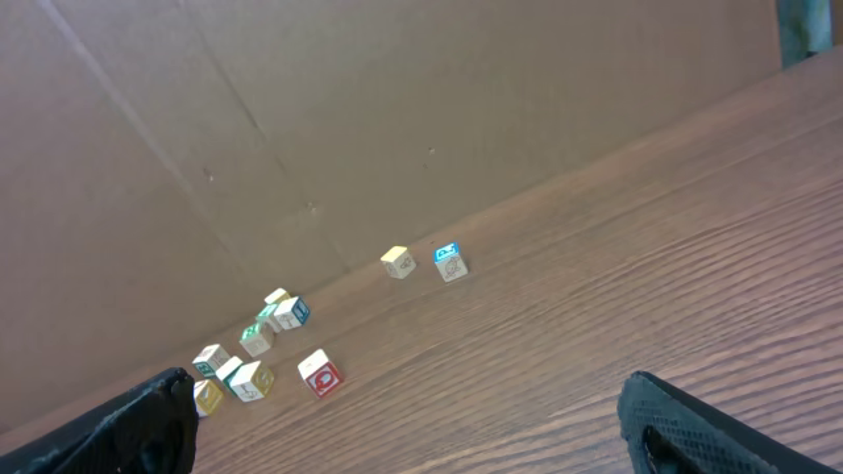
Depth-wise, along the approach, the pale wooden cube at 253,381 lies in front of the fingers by 28.5 cm.
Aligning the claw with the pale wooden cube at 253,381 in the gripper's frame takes 18.2 cm to the left and 26.9 cm down.
